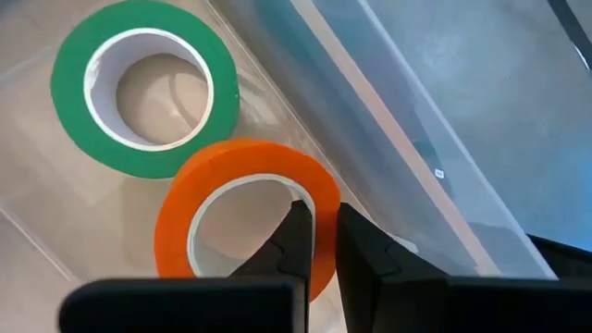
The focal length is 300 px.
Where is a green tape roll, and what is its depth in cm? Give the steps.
Location: (136, 29)
Edges: (71, 138), (216, 36)
Span in the image = sqrt((216 - 71)^2 + (138 - 36)^2) = 177 px
True span ≈ 6.0 cm
Distance from the camera = focal length * true span / span in the image = 300 * 6.0 / 177 = 10.2 cm
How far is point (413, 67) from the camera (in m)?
0.15
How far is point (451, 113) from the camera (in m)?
0.16
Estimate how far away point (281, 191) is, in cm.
13.9
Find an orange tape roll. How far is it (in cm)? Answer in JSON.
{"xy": [235, 162], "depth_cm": 8.6}
